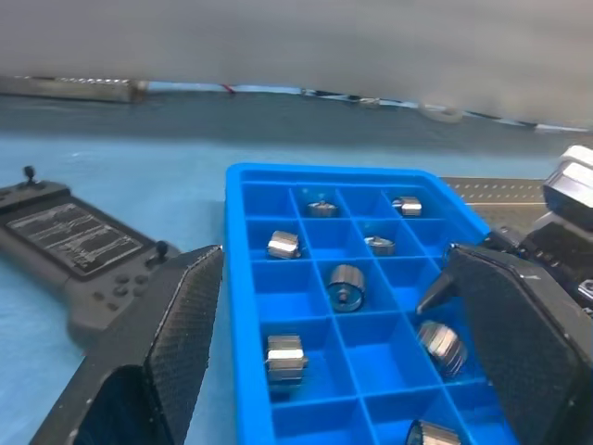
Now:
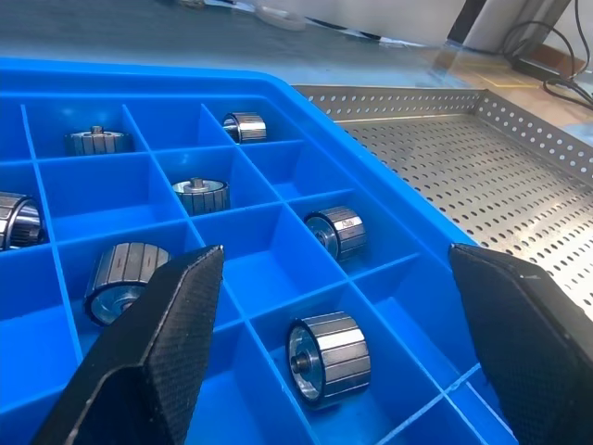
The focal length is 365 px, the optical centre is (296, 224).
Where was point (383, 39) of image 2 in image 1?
[539, 126]
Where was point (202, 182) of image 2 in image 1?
[380, 239]
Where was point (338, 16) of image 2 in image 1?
[492, 107]
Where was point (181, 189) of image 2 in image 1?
[367, 242]
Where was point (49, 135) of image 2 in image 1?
[299, 204]
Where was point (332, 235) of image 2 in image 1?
hidden
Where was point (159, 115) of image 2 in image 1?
[355, 196]
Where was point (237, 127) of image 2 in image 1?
[402, 206]
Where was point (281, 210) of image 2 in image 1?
[426, 261]
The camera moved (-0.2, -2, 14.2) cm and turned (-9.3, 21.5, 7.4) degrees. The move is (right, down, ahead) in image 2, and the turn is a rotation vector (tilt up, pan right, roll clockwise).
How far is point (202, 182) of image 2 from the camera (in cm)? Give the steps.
Match in image 1: (380, 239)
Lens distortion: small
Without the rotation = (380, 239) rotated by (9.3, -21.5, -7.4) degrees = (239, 177)
Parallax in x = 239 - 202 = 37 px
Pixels from centre = 239 - 296 = -57 px
Depth = (focal length · move right - pixels from centre · move ahead) / parallax = (365 · (-0.2) - (-57) · 14.2) / 37 = (-73 - (-809.4)) / 37 = 736.4 / 37 = 19.9 cm
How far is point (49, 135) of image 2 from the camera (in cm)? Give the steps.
Match in image 1: (299, 204)
Lens distortion: small
Without the rotation = (299, 204) rotated by (9.3, -21.5, -7.4) degrees = (147, 148)
Parallax in x = 147 - 49 = 98 px
Pixels from centre = 147 - 296 = -149 px
Depth = (focal length · move right - pixels from centre · move ahead) / parallax = (365 · (-0.2) - (-149) · 14.2) / 98 = (-73 - (-2115.8)) / 98 = 2042.8 / 98 = 20.8 cm
